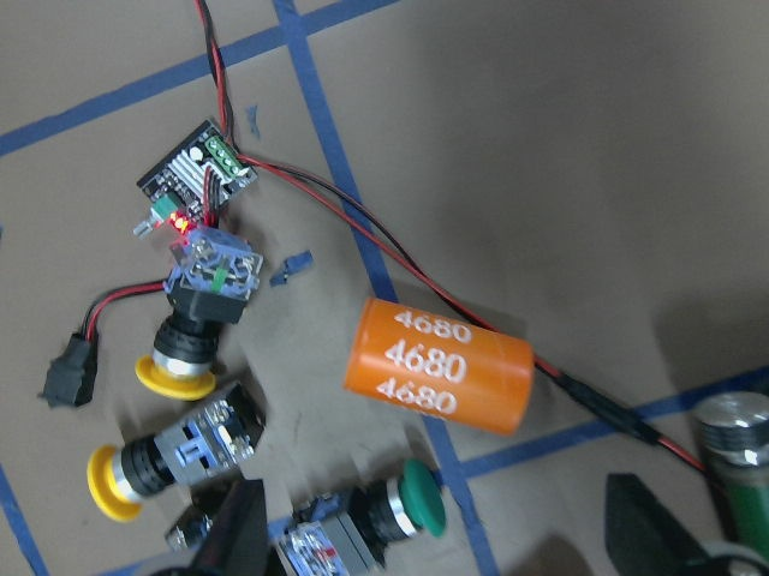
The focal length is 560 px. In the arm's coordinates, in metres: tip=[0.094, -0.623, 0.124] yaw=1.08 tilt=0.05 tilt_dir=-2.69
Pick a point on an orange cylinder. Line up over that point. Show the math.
Orange cylinder: pixel (441, 366)
Spot straight below the gripper: (426, 402)
Gap right in the picture ≈ 0.007 m
Gap up in the picture ≈ 0.016 m
Picture right, in the arm's axes = (cos(yaw), sin(yaw)) = (cos(1.08), sin(1.08)) = (0.471, 0.882)
Picture up, in the arm's axes = (-sin(yaw), cos(yaw)) = (-0.882, 0.471)
Move = gap right * picture right + gap up * picture up = 0.007 * (0.471, 0.882) + 0.016 * (-0.882, 0.471) = (-0.011, 0.014) m
New position = tip + move = (0.094, -0.623) + (-0.011, 0.014) = (0.083, -0.609) m
Length of the move = sqrt((-0.011)^2 + 0.014^2) = 0.018 m
Lined up before the move (within 0.02 m)? 0.018 < 0.02, so yes
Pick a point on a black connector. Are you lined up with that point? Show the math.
Black connector: pixel (70, 377)
Spot straight below the gripper: (426, 402)
Gap right in the picture ≈ -0.183 m
Gap up in the picture ≈ 0.005 m
Picture right, in the arm's axes = (cos(yaw), sin(yaw)) = (cos(1.08), sin(1.08)) = (0.471, 0.882)
Picture up, in the arm's axes = (-sin(yaw), cos(yaw)) = (-0.882, 0.471)
Move = gap right * picture right + gap up * picture up = -0.183 * (0.471, 0.882) + 0.005 * (-0.882, 0.471) = (-0.091, -0.159) m
New position = tip + move = (0.094, -0.623) + (-0.091, -0.159) = (0.003, -0.782) m
Length of the move = sqrt((-0.091)^2 + (-0.159)^2) = 0.183 m
Lined up (within 0.02 m)? 0.183 >= 0.02, so no
